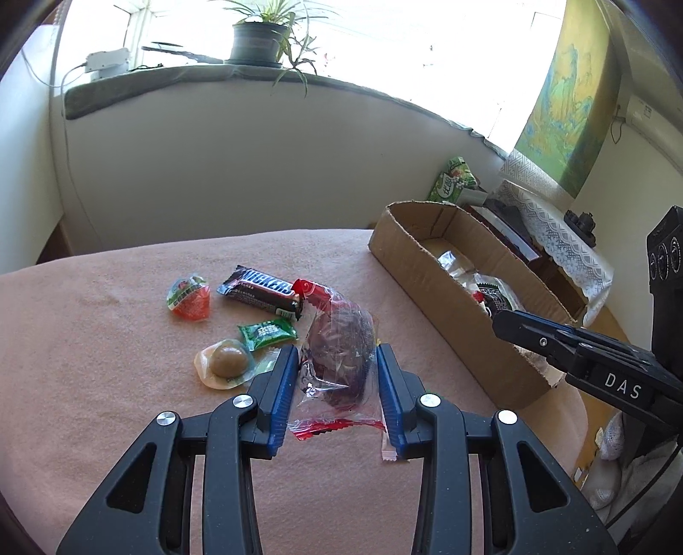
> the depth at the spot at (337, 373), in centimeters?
Around 10.2 cm
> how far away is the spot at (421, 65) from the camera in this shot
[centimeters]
Around 111.6 cm
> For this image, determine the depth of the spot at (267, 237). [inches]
Around 11.4 in
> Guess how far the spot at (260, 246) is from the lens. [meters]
Around 0.273 m
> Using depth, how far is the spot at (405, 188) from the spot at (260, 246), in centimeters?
Around 69.6 cm
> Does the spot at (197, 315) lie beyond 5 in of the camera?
Yes
